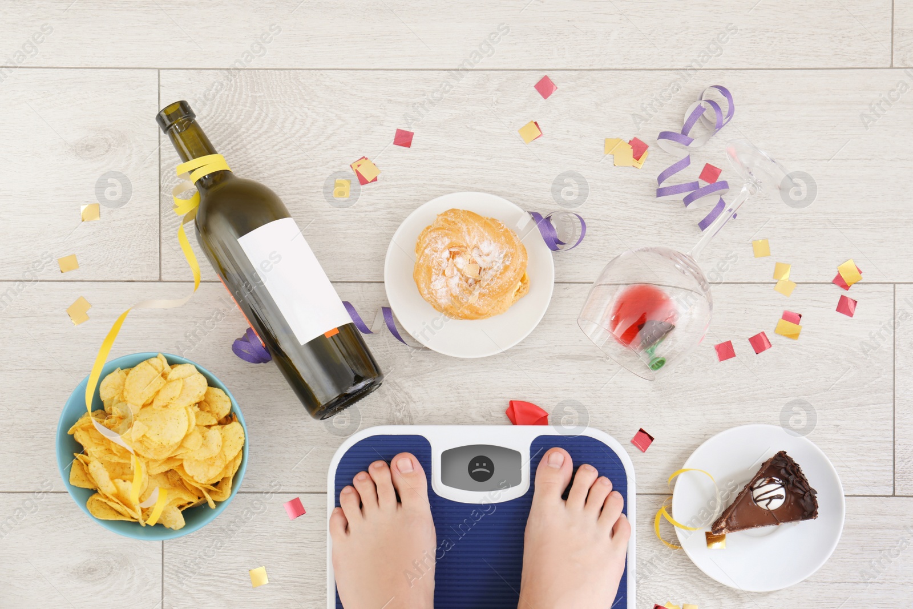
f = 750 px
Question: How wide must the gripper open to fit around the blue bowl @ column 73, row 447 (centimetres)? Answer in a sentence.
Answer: In reality, the blue bowl @ column 73, row 447 is 16.0 centimetres wide.

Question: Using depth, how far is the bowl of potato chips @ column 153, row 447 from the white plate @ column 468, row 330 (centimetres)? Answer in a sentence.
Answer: Going straight from the bowl of potato chips @ column 153, row 447 to the white plate @ column 468, row 330 covers 28.1 centimetres.

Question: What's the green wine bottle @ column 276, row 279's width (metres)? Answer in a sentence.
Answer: Side to side, the width of the green wine bottle @ column 276, row 279 is about 0.073 metres.

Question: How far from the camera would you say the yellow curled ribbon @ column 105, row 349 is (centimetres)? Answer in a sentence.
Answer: Relative to the camera, the yellow curled ribbon @ column 105, row 349 sits at a depth of 64.1 centimetres.

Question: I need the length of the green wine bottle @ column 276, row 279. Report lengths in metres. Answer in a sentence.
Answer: Based on the photo, the length of the green wine bottle @ column 276, row 279 is estimated at 0.286 metres.

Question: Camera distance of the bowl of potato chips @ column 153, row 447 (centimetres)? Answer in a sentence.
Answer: Measured from the camera, the bowl of potato chips @ column 153, row 447 is 60.6 centimetres away.

